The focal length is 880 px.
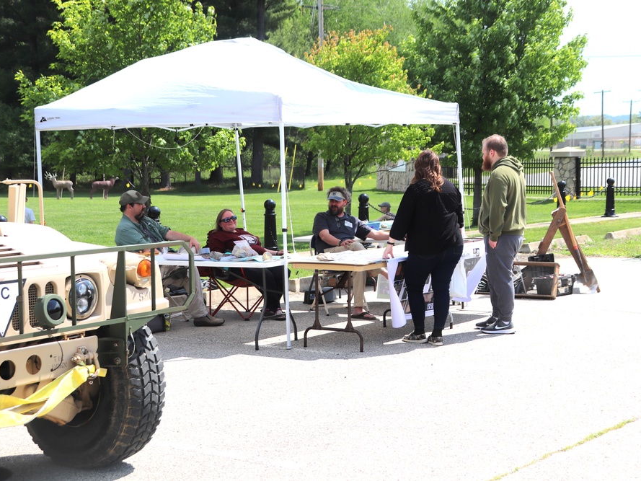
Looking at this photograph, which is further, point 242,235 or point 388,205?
point 388,205

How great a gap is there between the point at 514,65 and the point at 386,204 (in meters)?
8.68

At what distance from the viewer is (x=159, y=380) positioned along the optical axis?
16.3 feet

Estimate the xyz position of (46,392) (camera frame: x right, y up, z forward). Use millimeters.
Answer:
(-1328, -737, 4271)

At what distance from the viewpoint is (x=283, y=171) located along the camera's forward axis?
8.72 meters

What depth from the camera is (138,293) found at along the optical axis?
4.78 metres

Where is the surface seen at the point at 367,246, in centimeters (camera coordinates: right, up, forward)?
(65, -9, 1210)

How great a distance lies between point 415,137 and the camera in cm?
1975

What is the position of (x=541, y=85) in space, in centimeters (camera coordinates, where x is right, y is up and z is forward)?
(522, 367, 2076)

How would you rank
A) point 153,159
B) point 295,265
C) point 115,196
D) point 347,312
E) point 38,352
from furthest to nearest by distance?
point 115,196 > point 153,159 > point 347,312 > point 295,265 > point 38,352

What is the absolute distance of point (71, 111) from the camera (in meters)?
9.85

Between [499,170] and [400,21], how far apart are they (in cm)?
6078

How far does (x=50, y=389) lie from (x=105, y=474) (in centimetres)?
94

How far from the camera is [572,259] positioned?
15064 mm

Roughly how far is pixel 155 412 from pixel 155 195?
131 ft

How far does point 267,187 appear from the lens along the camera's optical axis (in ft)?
164

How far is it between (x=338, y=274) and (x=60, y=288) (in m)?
6.35

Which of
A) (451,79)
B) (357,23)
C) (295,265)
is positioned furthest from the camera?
(357,23)

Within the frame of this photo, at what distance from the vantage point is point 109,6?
1769 cm

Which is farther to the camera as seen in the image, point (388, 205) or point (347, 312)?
point (388, 205)

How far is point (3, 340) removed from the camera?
13.4 feet

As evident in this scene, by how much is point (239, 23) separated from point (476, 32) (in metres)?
27.7

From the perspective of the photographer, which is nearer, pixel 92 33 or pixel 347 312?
pixel 347 312
